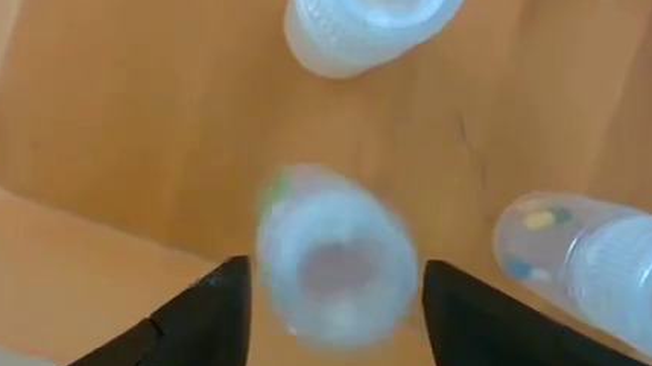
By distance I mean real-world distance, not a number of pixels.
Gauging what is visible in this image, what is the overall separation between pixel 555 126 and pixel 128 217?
0.146 m

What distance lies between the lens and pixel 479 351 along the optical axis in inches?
3.10

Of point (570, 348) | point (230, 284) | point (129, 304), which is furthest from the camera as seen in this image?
point (129, 304)

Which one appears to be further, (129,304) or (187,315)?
(129,304)

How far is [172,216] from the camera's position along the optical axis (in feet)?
0.513

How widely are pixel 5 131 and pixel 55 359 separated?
0.247ft

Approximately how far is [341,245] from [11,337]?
0.126m

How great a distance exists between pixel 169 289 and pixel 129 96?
6.3 centimetres

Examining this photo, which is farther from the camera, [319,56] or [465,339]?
[319,56]

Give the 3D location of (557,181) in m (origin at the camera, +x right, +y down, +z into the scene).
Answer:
(0.080, 0.000, 0.175)

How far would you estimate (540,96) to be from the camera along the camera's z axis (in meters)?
0.171

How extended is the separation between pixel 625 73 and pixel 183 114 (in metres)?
0.150

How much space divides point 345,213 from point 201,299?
0.032m

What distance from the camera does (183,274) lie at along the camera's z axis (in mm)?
159

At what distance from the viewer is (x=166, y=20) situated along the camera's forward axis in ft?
0.495

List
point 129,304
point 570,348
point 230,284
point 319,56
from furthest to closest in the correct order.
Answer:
point 129,304 → point 319,56 → point 230,284 → point 570,348

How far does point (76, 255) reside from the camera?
0.502 feet

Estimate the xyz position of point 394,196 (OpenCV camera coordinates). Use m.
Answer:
(0.023, 0.005, 0.167)

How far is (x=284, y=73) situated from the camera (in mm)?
158

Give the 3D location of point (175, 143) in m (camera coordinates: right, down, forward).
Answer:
(-0.048, -0.013, 0.155)

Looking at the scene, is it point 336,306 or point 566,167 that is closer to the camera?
point 336,306

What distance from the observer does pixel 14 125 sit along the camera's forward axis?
14.6 centimetres

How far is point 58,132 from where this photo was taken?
149 millimetres
